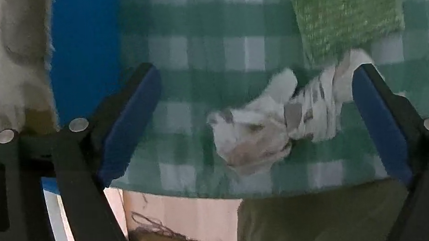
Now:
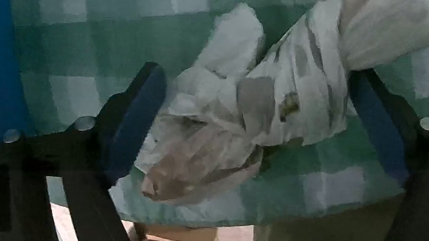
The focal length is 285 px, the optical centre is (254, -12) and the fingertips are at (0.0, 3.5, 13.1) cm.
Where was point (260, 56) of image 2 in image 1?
[295, 93]
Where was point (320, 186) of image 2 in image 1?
[317, 172]
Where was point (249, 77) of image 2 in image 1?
[290, 103]
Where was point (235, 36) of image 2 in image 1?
[282, 84]
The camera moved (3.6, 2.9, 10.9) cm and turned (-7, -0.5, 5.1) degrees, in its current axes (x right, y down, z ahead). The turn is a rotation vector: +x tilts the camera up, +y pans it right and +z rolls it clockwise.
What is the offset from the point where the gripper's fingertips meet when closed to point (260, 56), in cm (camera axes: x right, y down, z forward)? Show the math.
Match in image 1: (295, 93)
Lens distortion: small
With the camera's turn undone = (295, 93) rotated by (7, 0.5, -5.1) degrees = (303, 51)
Parallax in x = 303 - 260 = 43 px
Pixels from centre = 303 - 254 = 49 px
Depth = (focal length * move right - pixels from centre * move ahead) / parallax = (285 * 3.6 - 49 * 10.9) / 43 = (1026 - 534.1) / 43 = 491.9 / 43 = 11.4 cm
Right of the camera = (x - centre x) * depth / focal length = (260 - 254) * 11.4 / 285 = 0.2 cm
Down from the camera = (y - centre y) * depth / focal length = (56 - (-12)) * 11.4 / 285 = 2.7 cm
Offset = (right, down, depth) - fingertips = (0.2, 2.7, 11.4) - (0.0, 3.5, 13.1) = (0.2, -0.8, -1.7) cm
If I closed now, would that point be between the fingertips? maybe
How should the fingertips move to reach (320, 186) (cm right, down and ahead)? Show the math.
Match in image 1: (317, 172)
Lens distortion: too large to triangulate
Depth ≈ 11.8 cm
Right of the camera ≈ 3.4 cm
Down from the camera ≈ 10.3 cm
Offset = (right, down, depth) - fingertips = (3.4, 10.3, 11.8) - (0.0, 3.5, 13.1) = (3.4, 6.8, -1.3) cm
If I closed now, would that point be between the fingertips? no
